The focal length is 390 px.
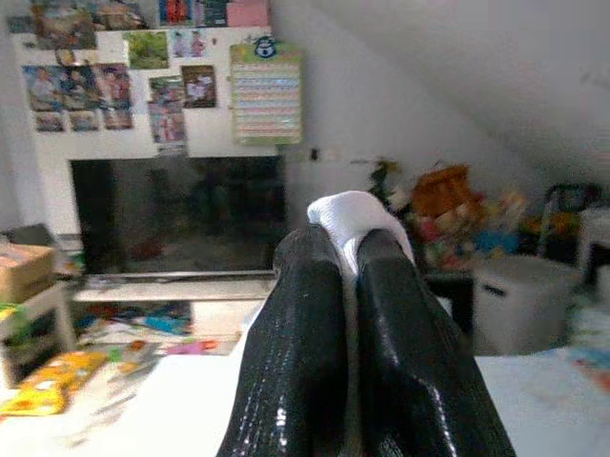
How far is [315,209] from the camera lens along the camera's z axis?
0.340 ft

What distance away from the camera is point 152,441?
53.9cm

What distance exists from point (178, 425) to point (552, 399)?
582 millimetres

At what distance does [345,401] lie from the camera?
0.064 m

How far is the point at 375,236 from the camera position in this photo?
87 mm

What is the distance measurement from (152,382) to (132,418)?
0.086 meters

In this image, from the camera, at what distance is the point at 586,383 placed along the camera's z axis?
65.9 cm

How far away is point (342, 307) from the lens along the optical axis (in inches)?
2.64

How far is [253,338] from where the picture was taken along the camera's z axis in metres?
0.066

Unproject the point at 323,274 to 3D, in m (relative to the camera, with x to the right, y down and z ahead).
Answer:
(0.003, 0.009, 0.070)

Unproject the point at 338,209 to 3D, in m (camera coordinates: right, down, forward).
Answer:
(0.008, -0.004, 0.094)

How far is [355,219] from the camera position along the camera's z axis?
0.092 metres

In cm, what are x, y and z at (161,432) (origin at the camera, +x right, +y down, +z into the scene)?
(-20.4, 29.8, 55.4)

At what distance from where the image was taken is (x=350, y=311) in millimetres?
74
